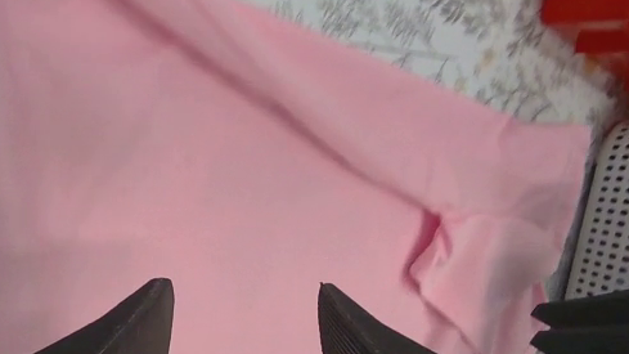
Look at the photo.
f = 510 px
Hey, is the pink cloth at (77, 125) within 20 cm of your fingertips right now? Reply YES or NO.
Answer:
YES.
